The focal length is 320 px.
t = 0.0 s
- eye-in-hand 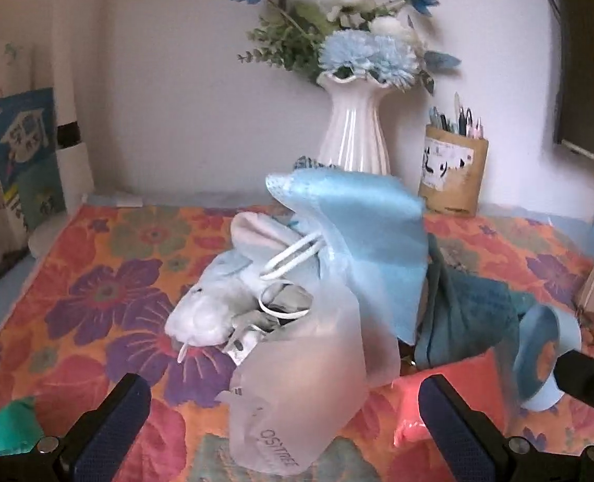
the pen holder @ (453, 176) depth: 382 mm
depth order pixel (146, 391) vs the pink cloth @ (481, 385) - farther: the pink cloth @ (481, 385)
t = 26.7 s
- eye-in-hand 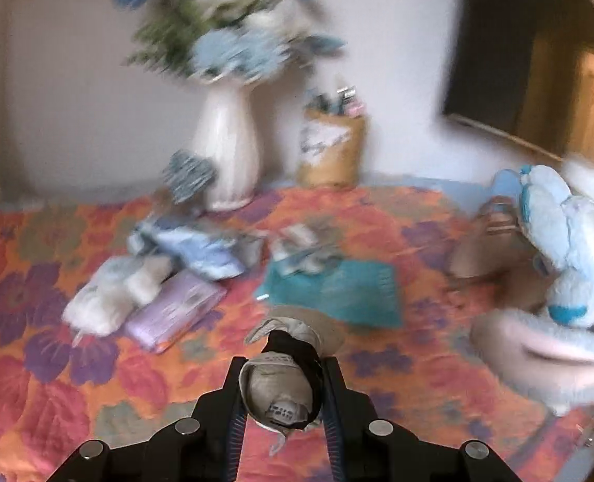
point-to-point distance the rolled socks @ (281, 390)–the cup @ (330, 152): 386 mm
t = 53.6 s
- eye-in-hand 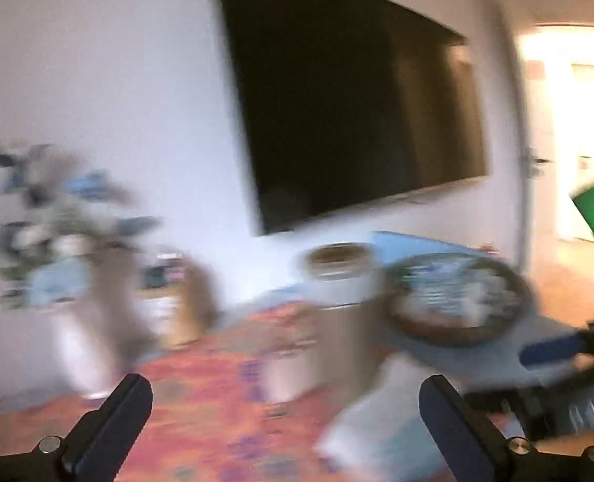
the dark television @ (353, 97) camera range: 607 mm
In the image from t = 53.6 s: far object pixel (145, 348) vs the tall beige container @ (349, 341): pixel (145, 348)
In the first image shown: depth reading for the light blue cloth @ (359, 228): 115 mm
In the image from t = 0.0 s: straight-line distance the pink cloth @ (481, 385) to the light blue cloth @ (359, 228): 112 mm
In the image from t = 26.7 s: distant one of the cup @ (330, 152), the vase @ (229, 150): the cup
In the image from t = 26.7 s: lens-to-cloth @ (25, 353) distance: 171 mm
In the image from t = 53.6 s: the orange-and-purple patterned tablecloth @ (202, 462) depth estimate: 267 mm
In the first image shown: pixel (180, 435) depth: 132 mm
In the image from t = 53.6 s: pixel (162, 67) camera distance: 451 mm
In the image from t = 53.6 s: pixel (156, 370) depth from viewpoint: 430 mm
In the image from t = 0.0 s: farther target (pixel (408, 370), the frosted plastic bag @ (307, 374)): pixel (408, 370)
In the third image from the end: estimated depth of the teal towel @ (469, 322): 178 mm
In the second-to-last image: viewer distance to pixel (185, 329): 219 mm
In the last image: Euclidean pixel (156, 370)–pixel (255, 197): 322 mm
